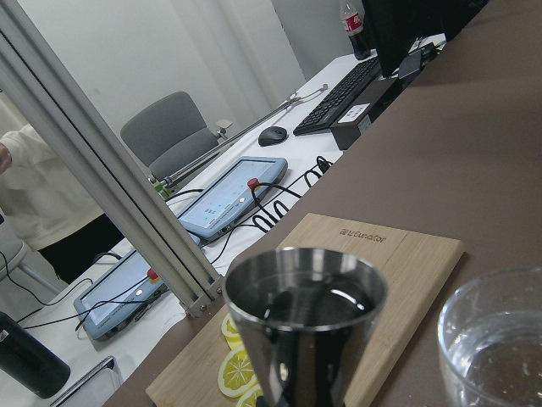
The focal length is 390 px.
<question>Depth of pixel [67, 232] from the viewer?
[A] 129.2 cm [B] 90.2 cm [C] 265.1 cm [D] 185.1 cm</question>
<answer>A</answer>
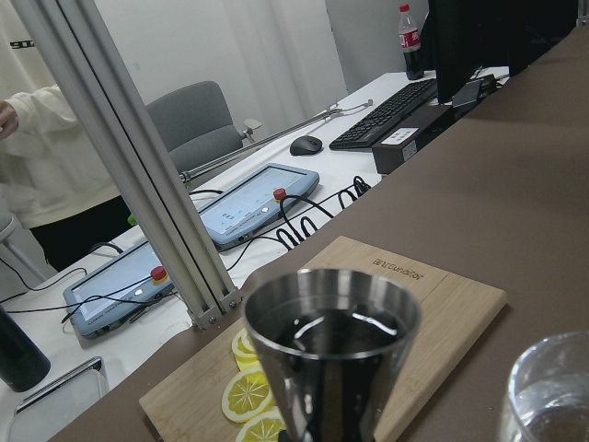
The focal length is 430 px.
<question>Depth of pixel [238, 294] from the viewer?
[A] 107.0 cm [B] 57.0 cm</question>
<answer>B</answer>
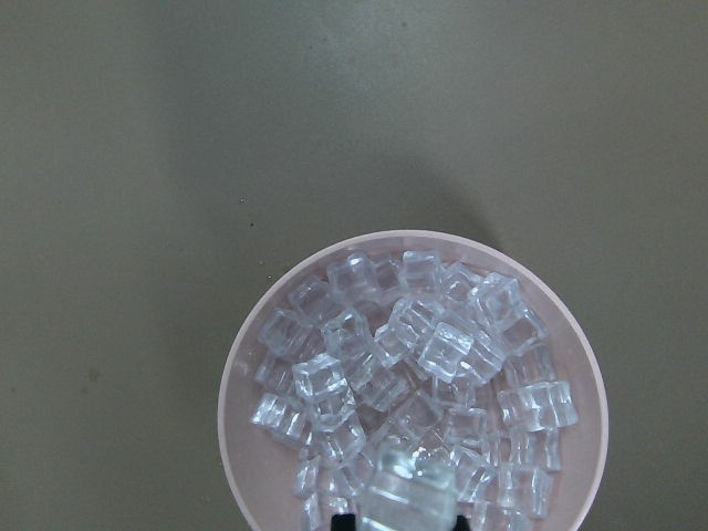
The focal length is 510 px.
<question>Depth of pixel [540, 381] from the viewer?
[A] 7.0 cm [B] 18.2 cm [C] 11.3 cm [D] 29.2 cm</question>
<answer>D</answer>
